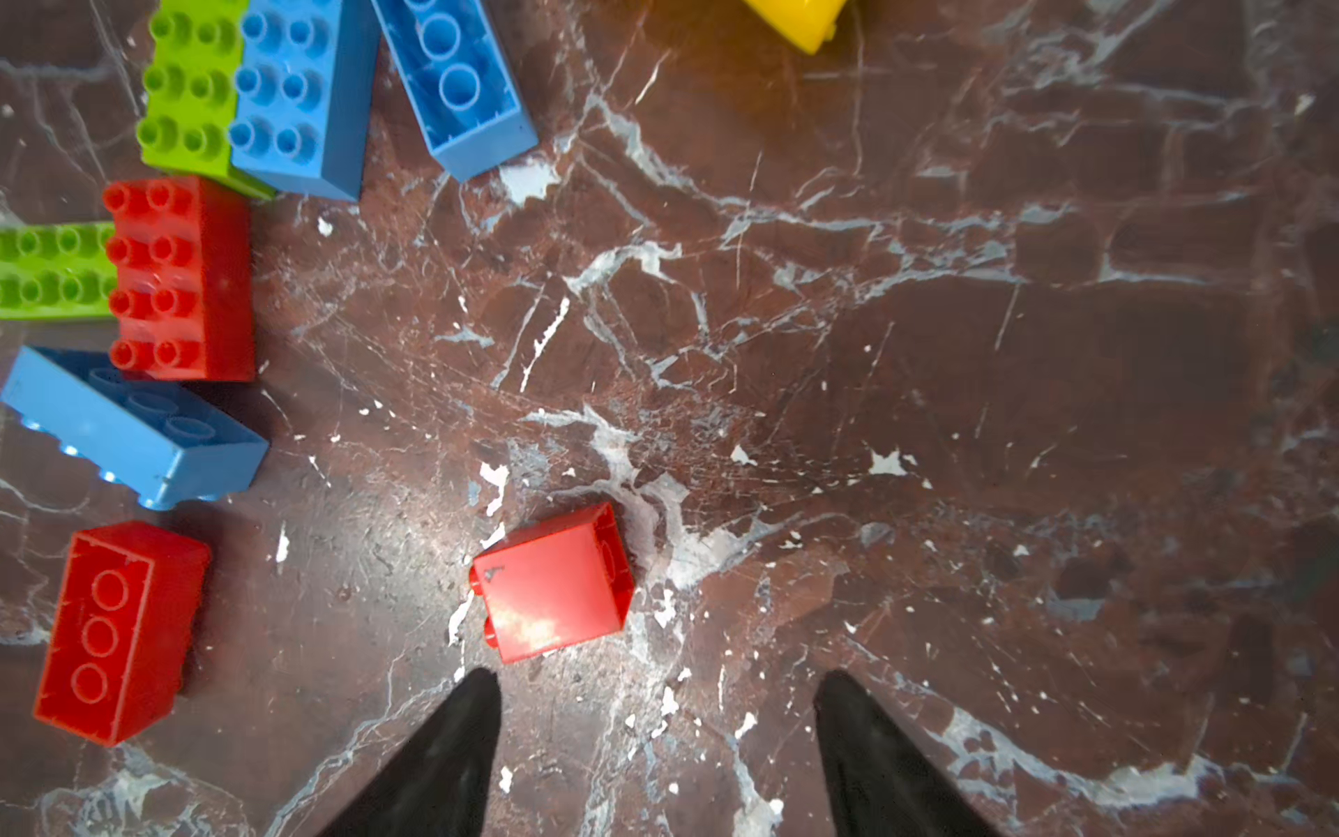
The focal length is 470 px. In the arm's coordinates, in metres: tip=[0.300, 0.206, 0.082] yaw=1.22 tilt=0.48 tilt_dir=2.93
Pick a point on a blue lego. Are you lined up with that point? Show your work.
Blue lego: pixel (164, 446)
Spot straight below the gripper: (671, 573)
Error right in the picture ≈ -0.161 m
Error up in the picture ≈ 0.043 m
Picture right, in the arm's axes = (cos(yaw), sin(yaw)) = (cos(1.22), sin(1.22)) = (0.344, 0.939)
Picture up, in the arm's axes = (-sin(yaw), cos(yaw)) = (-0.939, 0.344)
Move = error right · picture right + error up · picture up = -0.161 · (0.344, 0.939) + 0.043 · (-0.939, 0.344) = (-0.096, -0.136) m
Goal = tip + move = (0.300, 0.206) + (-0.096, -0.136) = (0.204, 0.070) m
Distance to move = √((-0.096)² + (-0.136)²) = 0.166 m
Lined up (within 0.02 m)? 0.166 ≥ 0.02, so no
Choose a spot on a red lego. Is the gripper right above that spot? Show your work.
Red lego: pixel (137, 568)
Spot straight below the gripper: (671, 573)
Error right in the picture ≈ -0.186 m
Error up in the picture ≈ 0.002 m
Picture right, in the arm's axes = (cos(yaw), sin(yaw)) = (cos(1.22), sin(1.22)) = (0.344, 0.939)
Picture up, in the arm's axes = (-sin(yaw), cos(yaw)) = (-0.939, 0.344)
Move = error right · picture right + error up · picture up = -0.186 · (0.344, 0.939) + 0.002 · (-0.939, 0.344) = (-0.066, -0.174) m
Goal = tip + move = (0.300, 0.206) + (-0.066, -0.174) = (0.234, 0.032) m
Distance to move = √((-0.066)² + (-0.174)²) = 0.186 m
Lined up (within 0.02 m)? 0.186 ≥ 0.02, so no
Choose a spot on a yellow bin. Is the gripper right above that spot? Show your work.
Yellow bin: pixel (816, 27)
Spot straight below the gripper: (671, 573)
Error right in the picture ≈ 0.041 m
Error up in the picture ≈ 0.152 m
Picture right, in the arm's axes = (cos(yaw), sin(yaw)) = (cos(1.22), sin(1.22)) = (0.344, 0.939)
Picture up, in the arm's axes = (-sin(yaw), cos(yaw)) = (-0.939, 0.344)
Move = error right · picture right + error up · picture up = 0.041 · (0.344, 0.939) + 0.152 · (-0.939, 0.344) = (-0.129, 0.091) m
Goal = tip + move = (0.300, 0.206) + (-0.129, 0.091) = (0.171, 0.297) m
Distance to move = √((-0.129)² + 0.091²) = 0.158 m
Lined up (within 0.02 m)? 0.158 ≥ 0.02, so no
